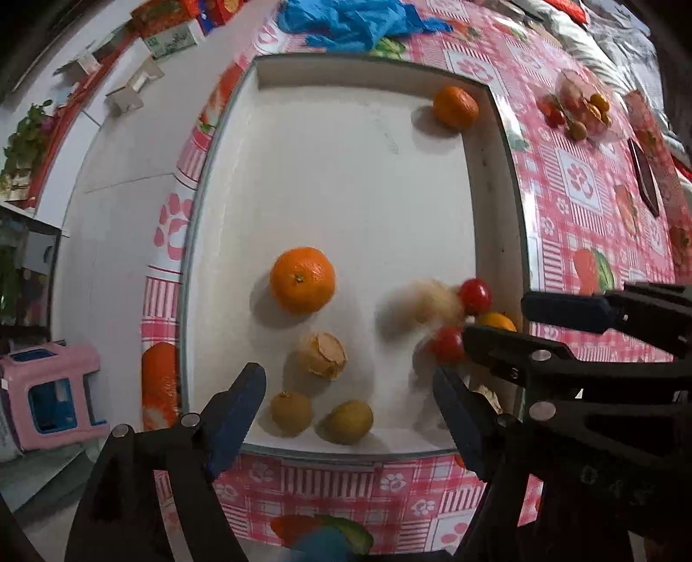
Prompt: If the image were mistakenly rotated 180 degrees, which side of centre would the cherry tomato @ (474, 293) land on, right or left?
Response: left

Prompt: Taking min over x of the image's centre point and the cherry tomato @ (474, 293), which would be picked, the centre or the object?
Response: the centre

Prompt: Is pulling the small red tomato @ (445, 344) to the right in the photo a way to move it away from the tangerine @ (301, 278)?
Response: yes

Prompt: Sweeping your eyes across the image from right to left, which do you reach first, the tangerine @ (301, 278) or the small red tomato @ (445, 344)?
Response: the small red tomato

